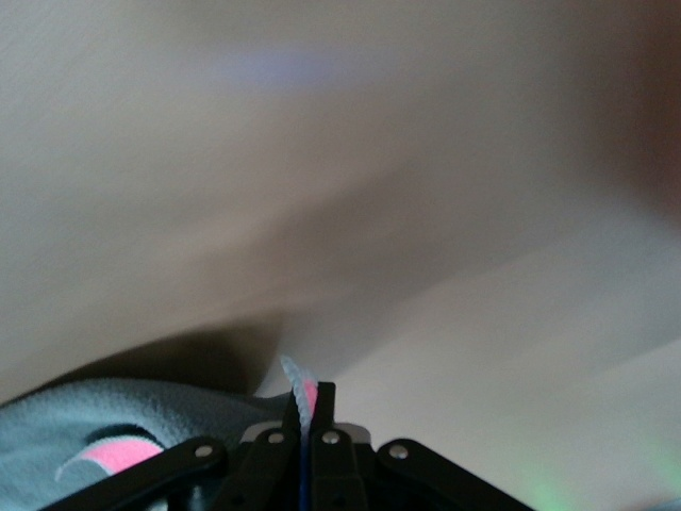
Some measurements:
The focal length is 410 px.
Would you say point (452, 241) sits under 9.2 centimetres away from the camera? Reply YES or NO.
NO.
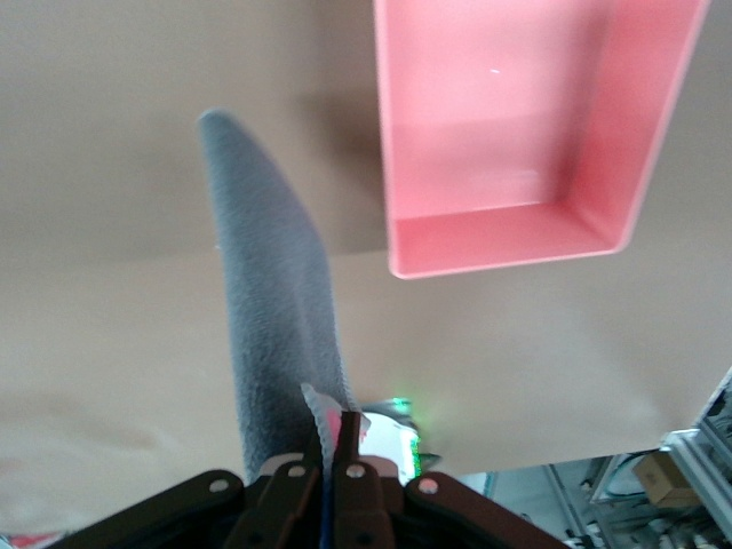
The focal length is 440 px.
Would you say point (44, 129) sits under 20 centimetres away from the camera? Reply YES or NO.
NO.
